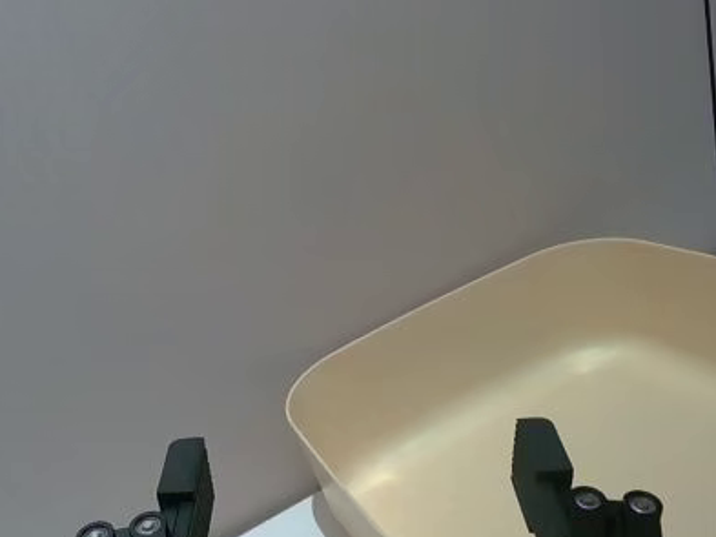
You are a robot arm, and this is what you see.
Query: Which is at less depth: point <580, 186> or point <153, 528>?
Result: point <153, 528>
Query: Distance of point <26, 33> from the lens?
Result: 12.0in
Query: closer to camera: point <358, 477> or point <618, 135>?
Result: point <358, 477>
